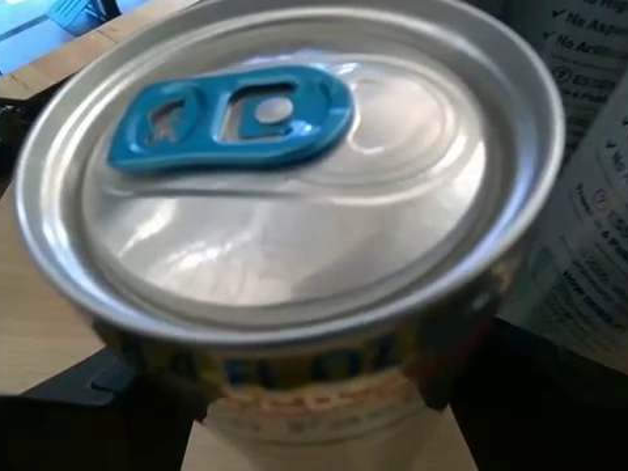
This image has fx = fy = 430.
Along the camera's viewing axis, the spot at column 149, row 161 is 7 centimeters out.
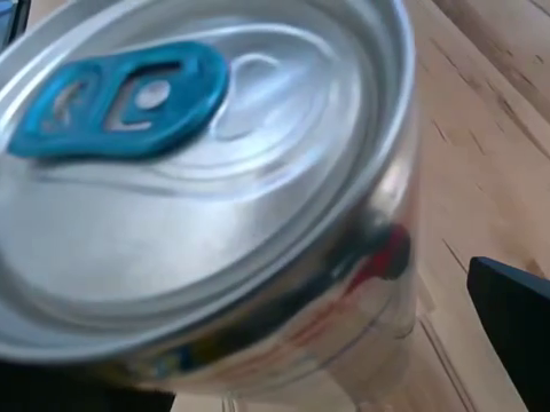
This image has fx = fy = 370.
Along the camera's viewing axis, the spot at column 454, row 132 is 18 centimeters out.
